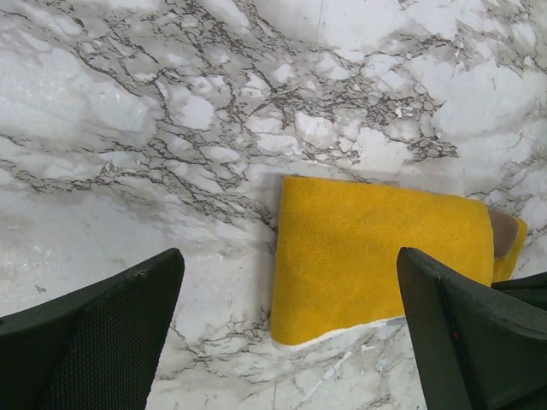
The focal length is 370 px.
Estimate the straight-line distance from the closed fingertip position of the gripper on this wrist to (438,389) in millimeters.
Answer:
70

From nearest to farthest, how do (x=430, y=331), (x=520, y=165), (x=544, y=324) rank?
1. (x=544, y=324)
2. (x=430, y=331)
3. (x=520, y=165)

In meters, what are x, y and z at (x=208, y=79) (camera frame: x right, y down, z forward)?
(-0.041, -0.080, 0.244)

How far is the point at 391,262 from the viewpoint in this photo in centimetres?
30.1

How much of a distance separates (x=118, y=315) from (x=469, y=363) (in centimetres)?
9.0

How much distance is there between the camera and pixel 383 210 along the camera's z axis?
11.34 inches

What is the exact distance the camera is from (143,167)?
238 millimetres

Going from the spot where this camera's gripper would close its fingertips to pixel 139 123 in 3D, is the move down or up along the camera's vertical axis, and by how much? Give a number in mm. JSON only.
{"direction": "up", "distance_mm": 70}

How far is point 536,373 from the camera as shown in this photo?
5.8cm

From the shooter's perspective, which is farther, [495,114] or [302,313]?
[495,114]

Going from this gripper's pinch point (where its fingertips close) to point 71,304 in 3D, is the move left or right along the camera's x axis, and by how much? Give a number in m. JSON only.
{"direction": "left", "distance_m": 0.055}

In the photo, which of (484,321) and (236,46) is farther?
(236,46)

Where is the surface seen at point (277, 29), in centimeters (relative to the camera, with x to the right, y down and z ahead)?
(0.3, -12.0, 25.5)

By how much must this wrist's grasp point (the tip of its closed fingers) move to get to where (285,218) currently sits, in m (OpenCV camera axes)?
(0.002, -0.011, 0.118)

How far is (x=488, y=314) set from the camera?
0.251 feet

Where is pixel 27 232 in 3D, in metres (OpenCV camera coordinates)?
(-0.138, 0.016, 0.221)

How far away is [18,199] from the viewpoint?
0.22 metres

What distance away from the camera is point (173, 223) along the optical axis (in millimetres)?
252

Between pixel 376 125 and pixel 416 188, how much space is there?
0.08m

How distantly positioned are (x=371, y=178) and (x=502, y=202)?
0.20 m

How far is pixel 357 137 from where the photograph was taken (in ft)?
0.98

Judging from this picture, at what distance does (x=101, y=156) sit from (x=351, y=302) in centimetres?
20.7

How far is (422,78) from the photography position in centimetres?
31.5

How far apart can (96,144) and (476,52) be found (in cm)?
33.5

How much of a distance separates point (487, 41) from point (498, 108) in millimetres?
68

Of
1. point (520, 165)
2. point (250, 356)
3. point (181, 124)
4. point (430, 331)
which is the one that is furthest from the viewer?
point (520, 165)

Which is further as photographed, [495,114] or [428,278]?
[495,114]
